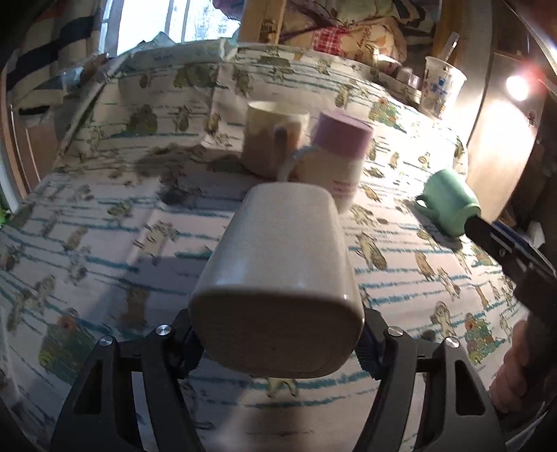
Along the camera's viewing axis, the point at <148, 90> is 29cm out.
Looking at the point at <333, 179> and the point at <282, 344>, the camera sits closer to the point at <282, 344>.
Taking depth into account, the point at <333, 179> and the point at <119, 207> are 24cm apart.
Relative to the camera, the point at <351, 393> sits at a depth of 11cm.
